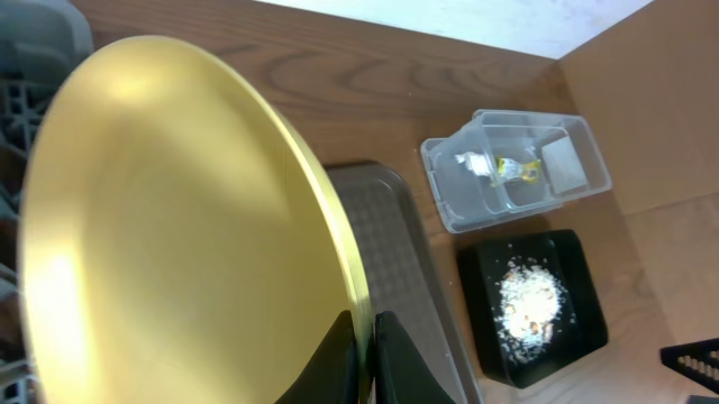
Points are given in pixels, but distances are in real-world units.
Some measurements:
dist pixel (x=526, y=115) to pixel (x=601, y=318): 35.0 centimetres
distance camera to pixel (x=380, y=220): 43.7 centimetres
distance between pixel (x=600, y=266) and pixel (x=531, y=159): 27.3 centimetres
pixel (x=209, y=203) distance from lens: 14.8 centimetres
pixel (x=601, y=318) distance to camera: 57.9 centimetres
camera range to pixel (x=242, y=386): 15.1 centimetres
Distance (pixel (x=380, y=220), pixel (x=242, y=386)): 30.0 centimetres
